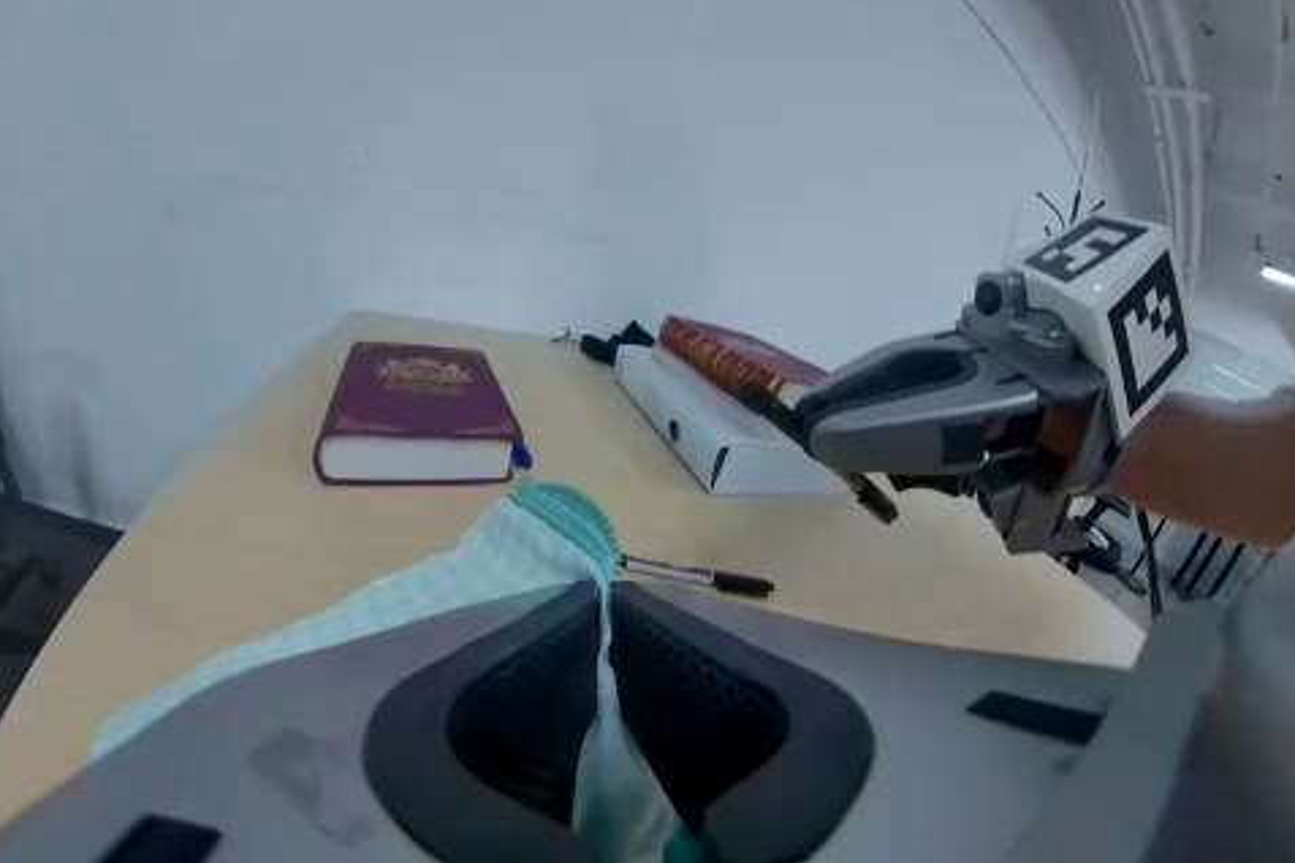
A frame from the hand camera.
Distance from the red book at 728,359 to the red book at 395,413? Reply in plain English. Straight line: 360 mm.
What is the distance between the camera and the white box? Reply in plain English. About 379 mm from the camera.
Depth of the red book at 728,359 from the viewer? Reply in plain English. Close to 471 mm.
